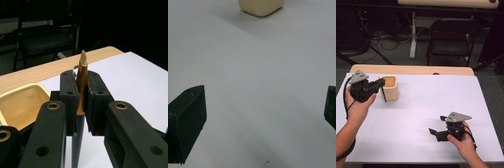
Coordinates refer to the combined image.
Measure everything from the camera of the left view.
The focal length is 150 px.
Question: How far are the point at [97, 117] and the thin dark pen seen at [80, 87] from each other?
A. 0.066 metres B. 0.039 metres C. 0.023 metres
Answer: C.

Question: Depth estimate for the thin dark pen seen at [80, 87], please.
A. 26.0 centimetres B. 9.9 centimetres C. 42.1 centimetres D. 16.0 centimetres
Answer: B.

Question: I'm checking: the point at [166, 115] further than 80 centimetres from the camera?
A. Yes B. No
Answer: B.

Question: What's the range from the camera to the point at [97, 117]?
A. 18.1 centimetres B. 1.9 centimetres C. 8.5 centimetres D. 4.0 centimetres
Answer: C.

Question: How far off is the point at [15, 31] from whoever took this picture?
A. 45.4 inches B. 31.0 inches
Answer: A.

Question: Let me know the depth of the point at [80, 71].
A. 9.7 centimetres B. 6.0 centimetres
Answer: A.

